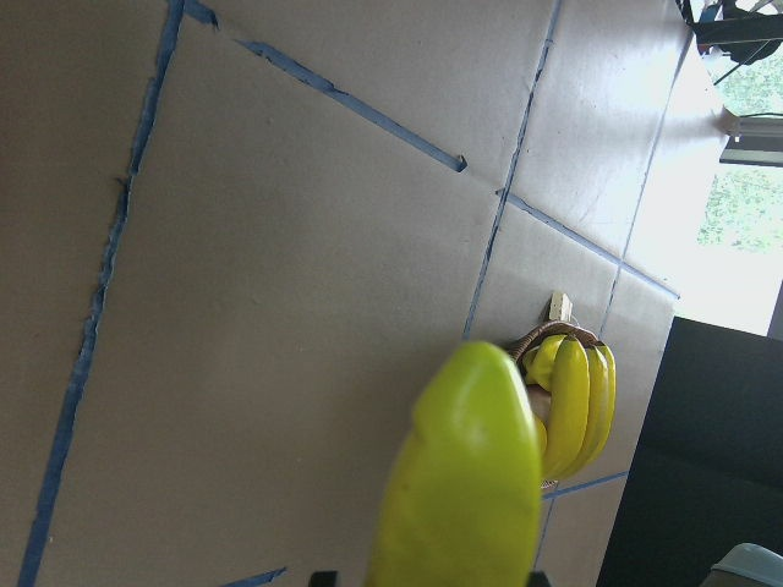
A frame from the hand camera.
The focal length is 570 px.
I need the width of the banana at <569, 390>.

Maybe 4.1 centimeters.

